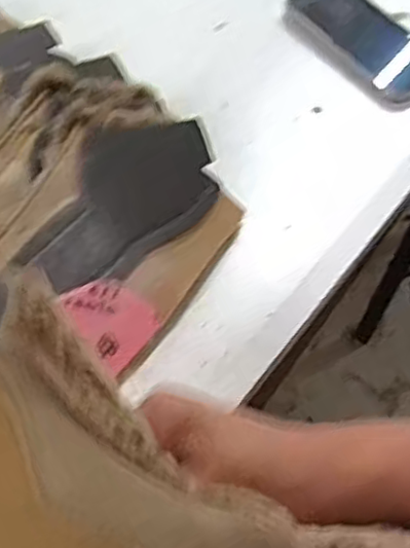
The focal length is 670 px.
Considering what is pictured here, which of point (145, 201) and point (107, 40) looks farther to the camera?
point (107, 40)

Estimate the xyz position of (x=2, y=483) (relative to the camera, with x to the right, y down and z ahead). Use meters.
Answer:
(-0.058, 0.060, 0.184)

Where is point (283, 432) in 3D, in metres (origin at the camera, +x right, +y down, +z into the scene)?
(0.034, 0.068, 0.288)

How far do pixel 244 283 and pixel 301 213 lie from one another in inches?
3.18

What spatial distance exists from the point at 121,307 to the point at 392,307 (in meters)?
0.91

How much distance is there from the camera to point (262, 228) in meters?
0.49

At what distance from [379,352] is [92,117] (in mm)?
969

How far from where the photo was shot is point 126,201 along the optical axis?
1.379 ft

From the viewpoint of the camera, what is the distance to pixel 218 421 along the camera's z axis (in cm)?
28.2

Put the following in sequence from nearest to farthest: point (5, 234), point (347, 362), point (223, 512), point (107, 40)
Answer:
point (223, 512) → point (5, 234) → point (107, 40) → point (347, 362)

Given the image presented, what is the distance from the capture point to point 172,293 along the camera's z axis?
423mm

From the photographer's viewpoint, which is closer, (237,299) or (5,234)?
(5,234)

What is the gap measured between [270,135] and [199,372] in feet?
0.76

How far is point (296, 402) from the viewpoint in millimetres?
1177

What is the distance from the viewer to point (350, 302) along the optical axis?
49.19 inches

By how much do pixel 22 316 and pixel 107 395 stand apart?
0.04 metres

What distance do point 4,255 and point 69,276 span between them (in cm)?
3.9

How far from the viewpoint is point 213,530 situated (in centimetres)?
19.0

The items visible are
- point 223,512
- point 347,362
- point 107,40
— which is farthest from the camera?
point 347,362

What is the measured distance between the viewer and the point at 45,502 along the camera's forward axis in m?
0.18

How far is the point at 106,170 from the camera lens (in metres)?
0.42

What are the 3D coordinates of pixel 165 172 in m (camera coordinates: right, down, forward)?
(-0.025, -0.064, 0.434)

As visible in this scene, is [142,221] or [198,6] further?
[198,6]
